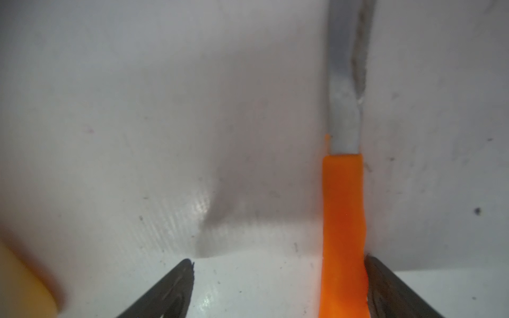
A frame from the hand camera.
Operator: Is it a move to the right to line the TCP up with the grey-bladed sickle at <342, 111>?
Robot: yes
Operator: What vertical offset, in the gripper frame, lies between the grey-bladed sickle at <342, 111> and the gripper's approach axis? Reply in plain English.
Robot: In gripper coordinates, the vertical delta from the gripper's pointing axis to the grey-bladed sickle at <342, 111> is 0.074 meters up.
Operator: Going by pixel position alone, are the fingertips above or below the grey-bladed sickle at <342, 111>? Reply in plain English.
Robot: The fingertips appear below the grey-bladed sickle at <342, 111> in the photo.
